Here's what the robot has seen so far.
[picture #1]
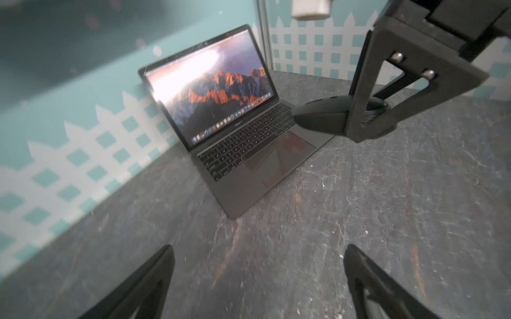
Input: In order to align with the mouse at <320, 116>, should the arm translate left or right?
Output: right
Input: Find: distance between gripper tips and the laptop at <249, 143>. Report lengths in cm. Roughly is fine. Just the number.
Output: 35
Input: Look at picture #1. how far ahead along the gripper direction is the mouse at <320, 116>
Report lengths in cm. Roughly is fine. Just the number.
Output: 11
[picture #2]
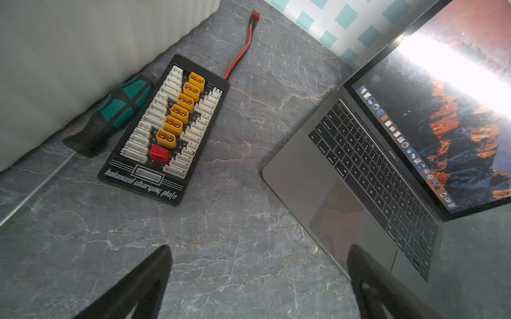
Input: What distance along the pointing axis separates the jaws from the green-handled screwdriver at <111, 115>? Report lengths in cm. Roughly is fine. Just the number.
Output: 9
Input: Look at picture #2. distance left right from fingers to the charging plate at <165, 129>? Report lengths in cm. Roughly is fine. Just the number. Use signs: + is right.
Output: -9
